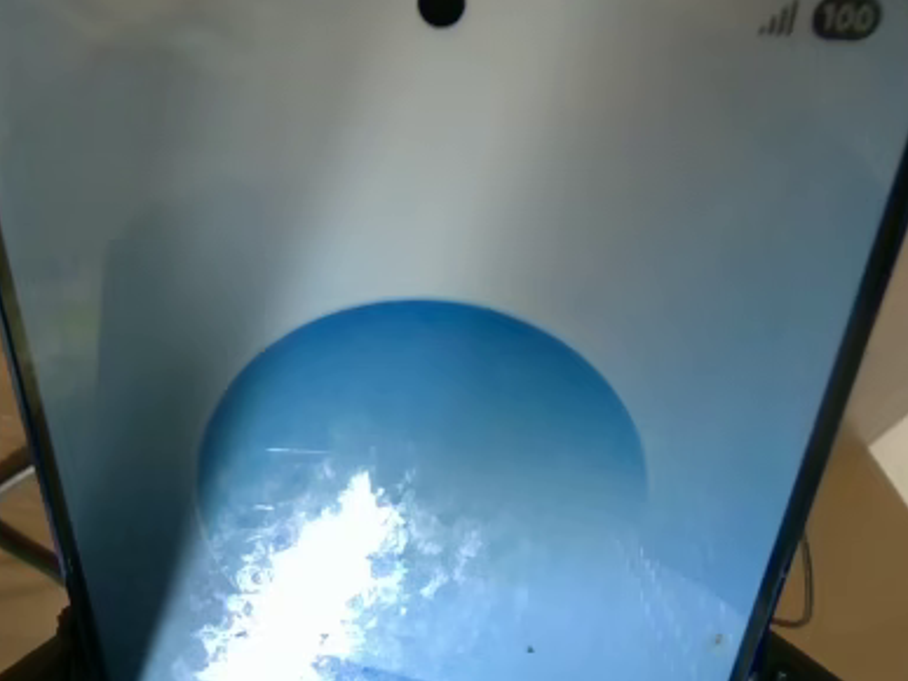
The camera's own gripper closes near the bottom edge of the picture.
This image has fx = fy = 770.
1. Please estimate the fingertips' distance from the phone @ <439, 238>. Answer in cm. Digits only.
6
